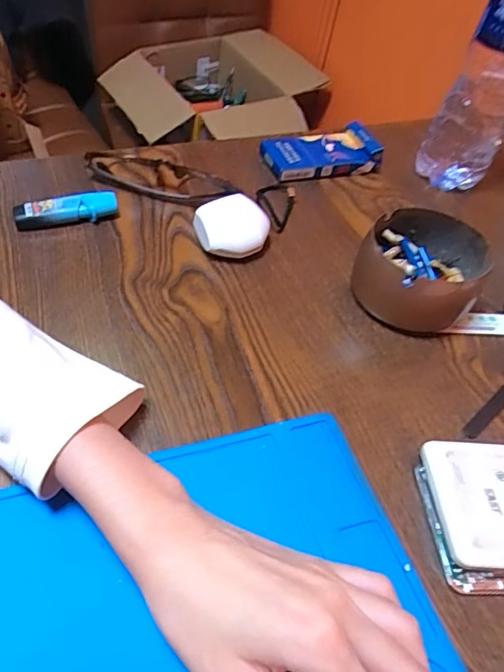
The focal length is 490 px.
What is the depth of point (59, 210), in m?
0.397
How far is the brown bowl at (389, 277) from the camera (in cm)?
36.8
